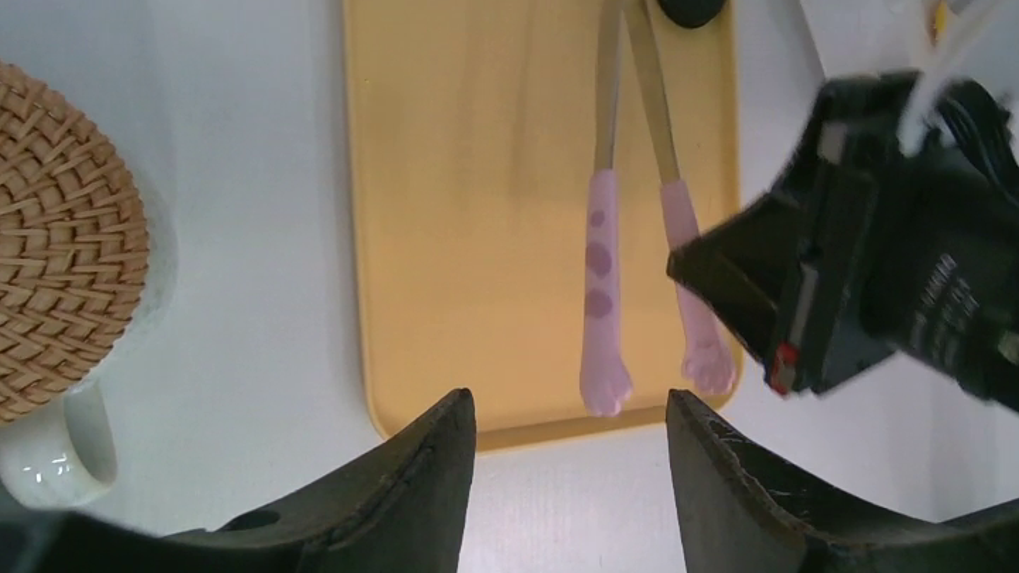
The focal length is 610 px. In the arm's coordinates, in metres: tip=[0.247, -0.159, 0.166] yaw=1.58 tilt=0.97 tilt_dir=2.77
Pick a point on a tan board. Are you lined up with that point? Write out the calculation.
Tan board: pixel (467, 57)
Where the gripper would land if it went straight down: (414, 364)
Offset right in the image: about 0.025 m
Offset up in the image: about 0.149 m
Image right, in the arm's axes = (cos(yaw), sin(yaw)) = (cos(1.58), sin(1.58)) = (-0.009, 1.000)
Image up, in the arm's axes = (-sin(yaw), cos(yaw)) = (-1.000, -0.009)
Move = offset right * image right + offset up * image up = 0.025 * (-0.009, 1.000) + 0.149 * (-1.000, -0.009) = (-0.149, 0.024) m
Target = tip + move = (0.247, -0.159) + (-0.149, 0.024) = (0.098, -0.135) m
Length of the move = sqrt((-0.149)^2 + 0.024^2) = 0.151 m
Lined up (within 0.02 m)? 0.151 >= 0.02, so no
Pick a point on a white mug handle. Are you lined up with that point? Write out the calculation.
White mug handle: pixel (51, 450)
Where the gripper would land if it went straight down: (414, 364)
Offset right in the image: about -0.119 m
Offset up in the image: about -0.015 m
Image right, in the arm's axes = (cos(yaw), sin(yaw)) = (cos(1.58), sin(1.58)) = (-0.009, 1.000)
Image up, in the arm's axes = (-sin(yaw), cos(yaw)) = (-1.000, -0.009)
Move = offset right * image right + offset up * image up = -0.119 * (-0.009, 1.000) + (-0.015) * (-1.000, -0.009) = (0.016, -0.119) m
Target = tip + move = (0.247, -0.159) + (0.016, -0.119) = (0.263, -0.278) m
Length of the move = sqrt(0.016^2 + (-0.119)^2) = 0.120 m
Lined up (within 0.02 m)? 0.120 >= 0.02, so no
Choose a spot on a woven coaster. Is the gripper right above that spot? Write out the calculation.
Woven coaster: pixel (60, 217)
Where the gripper would land if it went straight down: (414, 364)
Offset right in the image: about -0.113 m
Offset up in the image: about 0.047 m
Image right, in the arm's axes = (cos(yaw), sin(yaw)) = (cos(1.58), sin(1.58)) = (-0.009, 1.000)
Image up, in the arm's axes = (-sin(yaw), cos(yaw)) = (-1.000, -0.009)
Move = offset right * image right + offset up * image up = -0.113 * (-0.009, 1.000) + 0.047 * (-1.000, -0.009) = (-0.046, -0.113) m
Target = tip + move = (0.247, -0.159) + (-0.046, -0.113) = (0.201, -0.272) m
Length of the move = sqrt((-0.046)^2 + (-0.113)^2) = 0.122 m
Lined up (within 0.02 m)? 0.122 >= 0.02, so no
